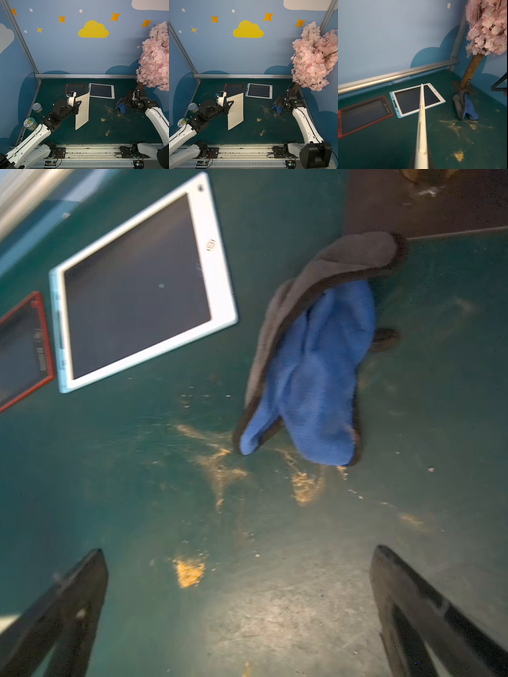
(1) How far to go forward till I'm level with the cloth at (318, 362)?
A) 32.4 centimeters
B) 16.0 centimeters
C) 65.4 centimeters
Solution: B)
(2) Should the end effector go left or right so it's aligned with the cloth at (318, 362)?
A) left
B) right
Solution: B)
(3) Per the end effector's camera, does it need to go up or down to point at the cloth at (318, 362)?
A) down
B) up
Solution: B)
